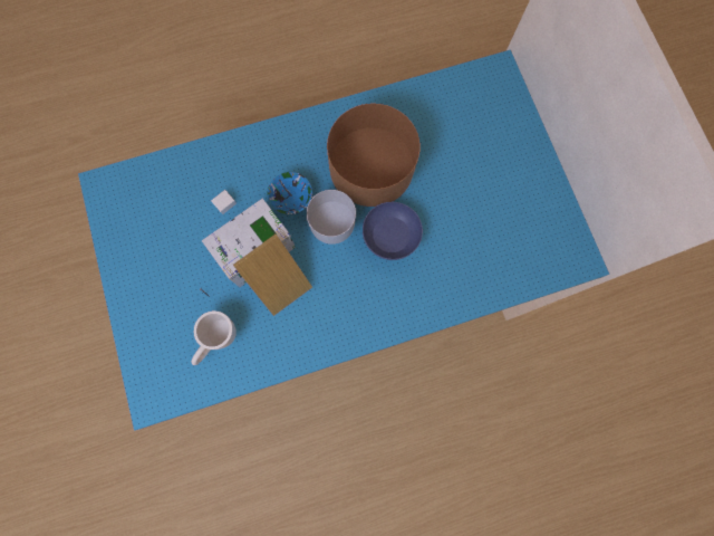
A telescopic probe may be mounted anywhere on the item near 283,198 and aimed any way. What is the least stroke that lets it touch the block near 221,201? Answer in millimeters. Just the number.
72
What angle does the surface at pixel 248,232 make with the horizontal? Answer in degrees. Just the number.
0
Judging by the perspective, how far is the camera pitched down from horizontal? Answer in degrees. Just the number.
77
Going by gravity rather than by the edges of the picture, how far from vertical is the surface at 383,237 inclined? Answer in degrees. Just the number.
90
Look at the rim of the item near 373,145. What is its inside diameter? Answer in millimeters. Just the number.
180
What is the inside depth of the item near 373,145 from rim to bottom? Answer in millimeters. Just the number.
96
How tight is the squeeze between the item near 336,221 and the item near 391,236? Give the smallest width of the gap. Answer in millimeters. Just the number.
17
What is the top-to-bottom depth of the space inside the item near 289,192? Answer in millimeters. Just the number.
27
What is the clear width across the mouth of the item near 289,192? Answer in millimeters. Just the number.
85
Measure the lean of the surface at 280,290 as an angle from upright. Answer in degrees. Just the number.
42
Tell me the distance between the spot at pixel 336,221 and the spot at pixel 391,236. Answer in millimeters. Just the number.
118
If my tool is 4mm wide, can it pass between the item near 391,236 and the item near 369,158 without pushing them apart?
yes
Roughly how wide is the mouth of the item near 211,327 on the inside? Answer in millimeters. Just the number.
62
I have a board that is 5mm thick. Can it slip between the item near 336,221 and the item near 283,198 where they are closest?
yes
